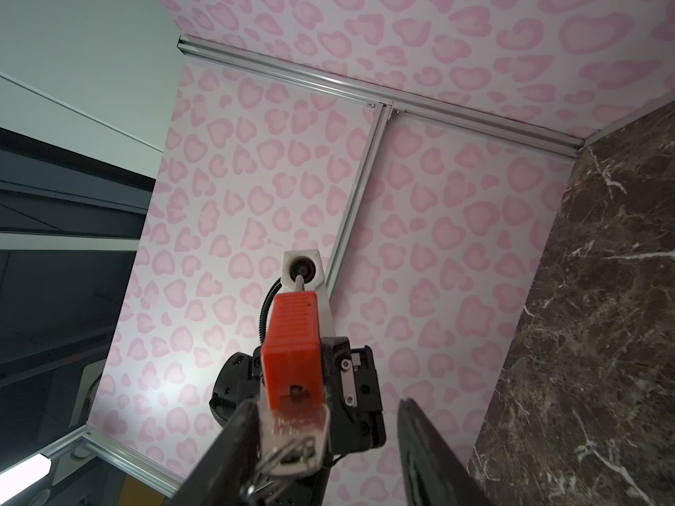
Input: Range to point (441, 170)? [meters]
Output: Approximately 0.660 meters
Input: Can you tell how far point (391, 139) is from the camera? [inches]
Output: Approximately 26.5 inches
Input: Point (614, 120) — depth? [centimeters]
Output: Approximately 51.1 centimeters
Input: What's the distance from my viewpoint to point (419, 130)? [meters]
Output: Approximately 0.666 meters
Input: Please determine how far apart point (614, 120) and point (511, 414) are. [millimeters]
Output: Approximately 508 millimeters
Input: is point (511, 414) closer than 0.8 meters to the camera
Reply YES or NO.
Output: YES
